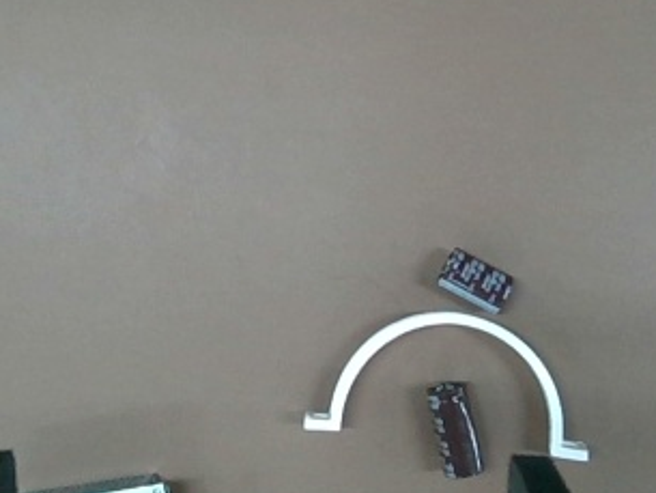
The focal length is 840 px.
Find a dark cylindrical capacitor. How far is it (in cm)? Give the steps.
Location: (452, 418)
Endpoints: (444, 382), (466, 476)
Size in the image = √((466 - 444)² + (476 - 382)²) = 97 px
True size ≈ 6.6 cm
Distance = focal length · true size / size in the image = 840 · 6.6 / 97 = 57.2 cm
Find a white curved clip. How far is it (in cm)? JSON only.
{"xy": [315, 423], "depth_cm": 60.5}
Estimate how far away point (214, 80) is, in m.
0.630
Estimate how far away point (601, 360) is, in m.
0.602
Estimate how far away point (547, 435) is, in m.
0.601
